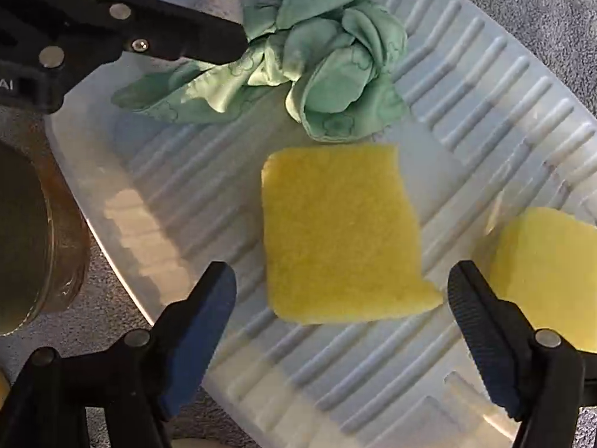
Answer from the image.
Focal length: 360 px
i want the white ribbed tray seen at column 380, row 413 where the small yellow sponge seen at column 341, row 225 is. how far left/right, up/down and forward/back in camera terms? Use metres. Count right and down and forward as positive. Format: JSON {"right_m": -0.016, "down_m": -0.082, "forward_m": -0.008}
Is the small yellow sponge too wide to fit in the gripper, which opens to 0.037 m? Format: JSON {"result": true}
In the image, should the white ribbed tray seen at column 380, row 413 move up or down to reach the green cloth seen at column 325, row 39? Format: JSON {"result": "up"}
